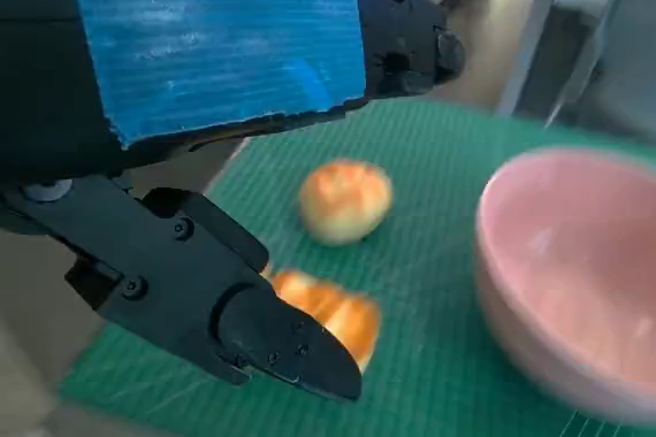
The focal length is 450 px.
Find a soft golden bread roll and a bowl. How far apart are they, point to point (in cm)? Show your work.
Soft golden bread roll: at (346, 196), depth ~ 36.0 cm
Bowl: at (607, 266), depth ~ 36.6 cm
Difference across the image ~ 22.0 cm
Depth difference = 36.6 - 36.0 = 0.6 cm
Straight-line distance = sqrt(difference across the image**2 + depth difference**2) = sqrt(22.0**2 + 0.6**2) = 22.0 cm
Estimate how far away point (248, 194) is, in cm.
40.8
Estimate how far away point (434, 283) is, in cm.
36.0
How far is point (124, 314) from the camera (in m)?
0.076
